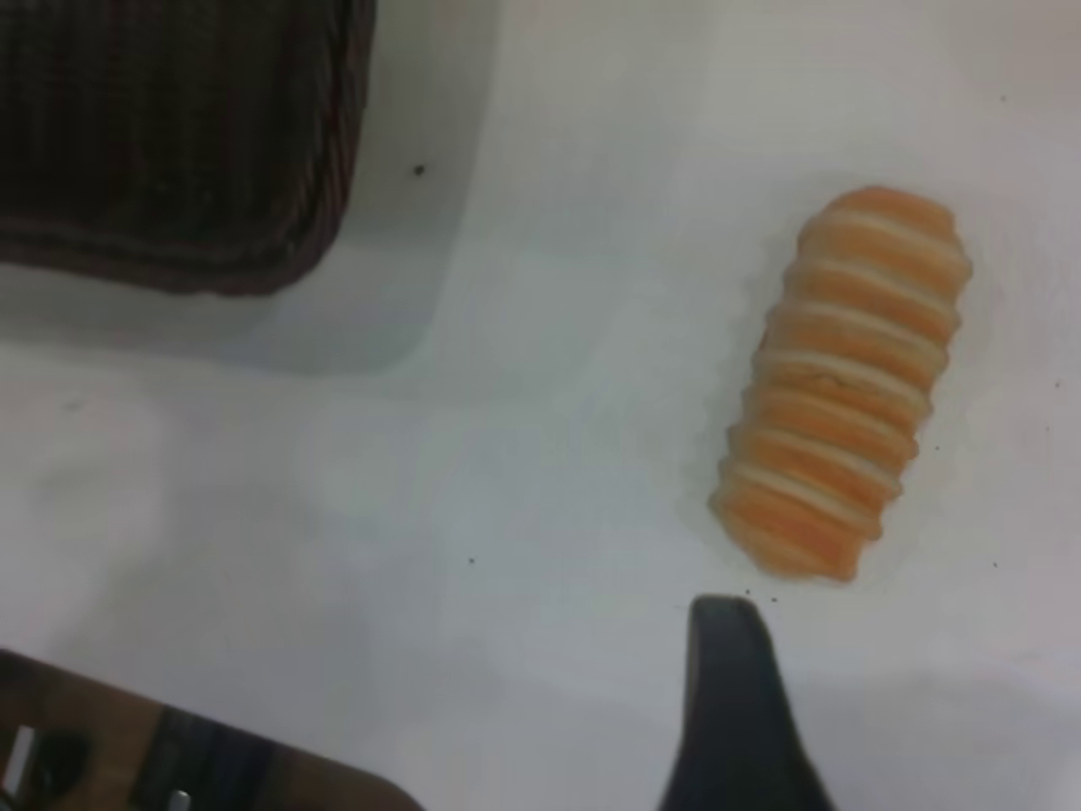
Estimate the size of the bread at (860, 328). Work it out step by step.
True size ~ 14.8 cm
Edge pixels: (779, 573), (906, 193)
Size in the image = sqrt((906 - 779)**2 + (573 - 193)**2) = 401 px
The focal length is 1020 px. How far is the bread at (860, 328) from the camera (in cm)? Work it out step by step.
Depth = focal length * true size / size in the image = 1020 * 14.8 / 401 = 37.6 cm
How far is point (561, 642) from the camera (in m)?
0.39
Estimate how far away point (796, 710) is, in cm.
37.1
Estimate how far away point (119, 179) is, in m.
0.45
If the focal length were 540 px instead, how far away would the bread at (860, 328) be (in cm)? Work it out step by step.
Depth = focal length * true size / size in the image = 540 * 14.8 / 401 = 19.9 cm
